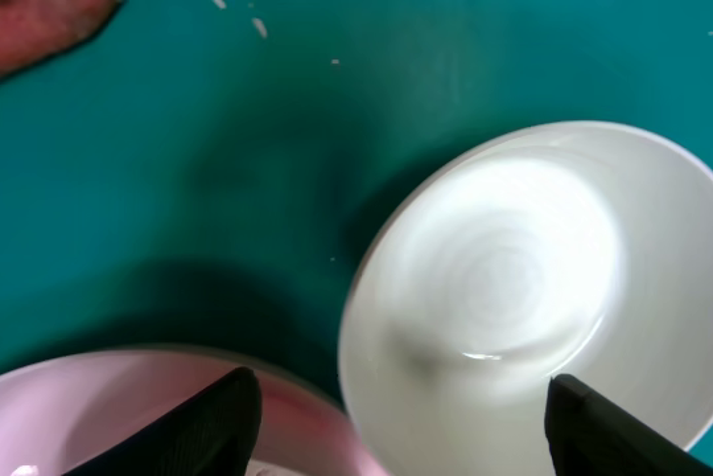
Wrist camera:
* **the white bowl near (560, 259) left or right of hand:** right
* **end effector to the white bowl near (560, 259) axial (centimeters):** 7
